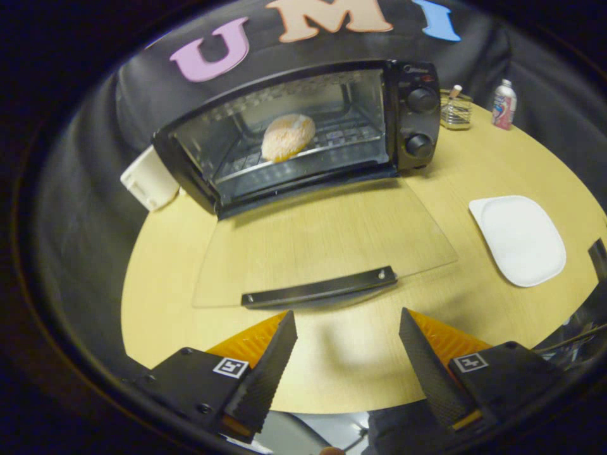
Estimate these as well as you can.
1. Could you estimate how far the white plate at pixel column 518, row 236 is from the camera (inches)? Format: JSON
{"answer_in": 6.0}
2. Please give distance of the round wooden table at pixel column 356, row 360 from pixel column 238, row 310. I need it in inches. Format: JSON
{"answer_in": 5.9}
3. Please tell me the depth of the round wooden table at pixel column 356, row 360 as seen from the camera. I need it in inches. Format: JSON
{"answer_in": 6.0}
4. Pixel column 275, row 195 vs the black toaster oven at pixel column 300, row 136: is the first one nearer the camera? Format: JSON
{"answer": false}
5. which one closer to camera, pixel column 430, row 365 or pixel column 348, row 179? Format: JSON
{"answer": "pixel column 430, row 365"}
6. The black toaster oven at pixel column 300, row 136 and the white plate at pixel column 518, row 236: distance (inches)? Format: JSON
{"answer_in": 12.6}
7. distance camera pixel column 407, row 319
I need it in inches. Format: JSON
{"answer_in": 4.4}
